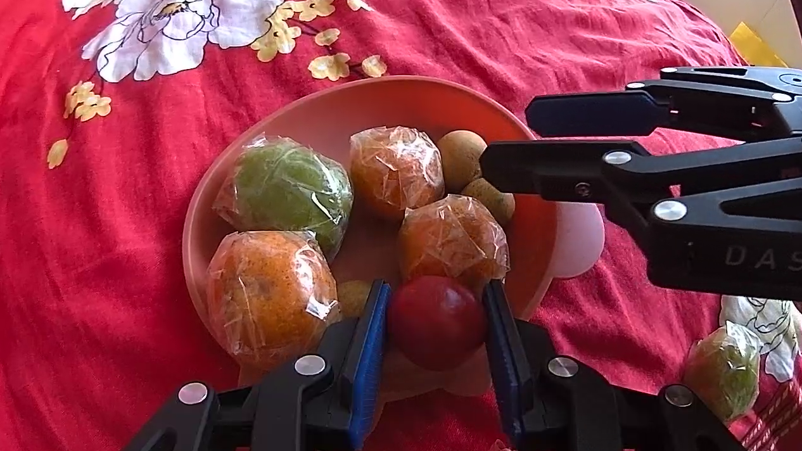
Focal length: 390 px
[request] If the gripper were lined up over the red cherry tomato at 436,322 but meant to reach the green fruit at 288,185, which way should it shift in the image, left or right?
[reply] left
[request] Would a right-to-left scan of this photo reach the red cherry tomato at 436,322 before the green fruit at 288,185?
[reply] yes
